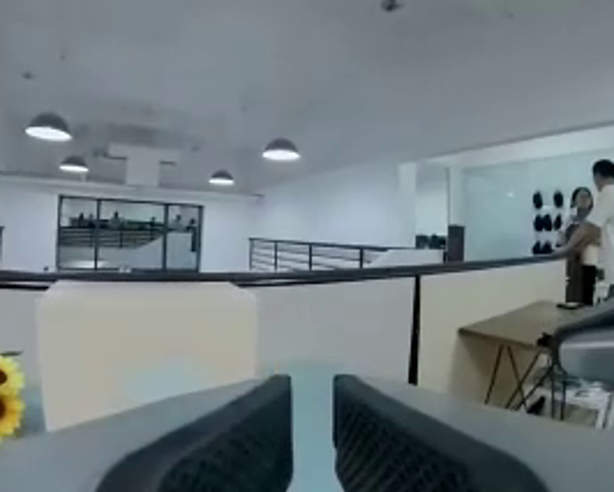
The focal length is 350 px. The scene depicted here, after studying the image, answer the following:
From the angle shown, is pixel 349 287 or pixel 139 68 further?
pixel 139 68

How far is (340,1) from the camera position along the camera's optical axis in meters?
3.165

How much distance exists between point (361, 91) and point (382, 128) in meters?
0.772

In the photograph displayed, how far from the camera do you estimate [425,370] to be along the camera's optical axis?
56.72 inches

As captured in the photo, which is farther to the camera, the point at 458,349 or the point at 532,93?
the point at 532,93

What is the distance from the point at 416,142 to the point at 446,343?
10.795 feet

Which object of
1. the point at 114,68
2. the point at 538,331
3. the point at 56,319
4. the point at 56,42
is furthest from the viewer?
the point at 114,68

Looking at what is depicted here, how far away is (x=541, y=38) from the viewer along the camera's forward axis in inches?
104.96

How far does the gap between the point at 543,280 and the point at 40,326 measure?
8.346 feet

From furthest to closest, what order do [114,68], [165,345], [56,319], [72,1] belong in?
[114,68] > [72,1] > [165,345] > [56,319]

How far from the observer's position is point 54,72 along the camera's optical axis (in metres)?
4.046

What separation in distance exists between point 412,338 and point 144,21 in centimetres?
426.6

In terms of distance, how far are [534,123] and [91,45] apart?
527.2 centimetres

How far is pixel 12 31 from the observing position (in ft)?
9.708

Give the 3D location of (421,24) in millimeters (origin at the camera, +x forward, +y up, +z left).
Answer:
(3504, 2602, -1373)

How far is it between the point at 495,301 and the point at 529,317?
202 mm

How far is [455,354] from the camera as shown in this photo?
1550mm

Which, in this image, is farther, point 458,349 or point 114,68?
point 114,68

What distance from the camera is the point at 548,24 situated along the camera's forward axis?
2.581 meters

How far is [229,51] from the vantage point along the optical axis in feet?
13.493

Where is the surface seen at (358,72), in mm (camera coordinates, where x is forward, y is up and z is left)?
(4708, 2554, -778)

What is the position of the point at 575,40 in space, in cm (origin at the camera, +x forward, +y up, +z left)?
(239.5, 183.1, -251.4)

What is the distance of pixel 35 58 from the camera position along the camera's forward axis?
142.16 inches
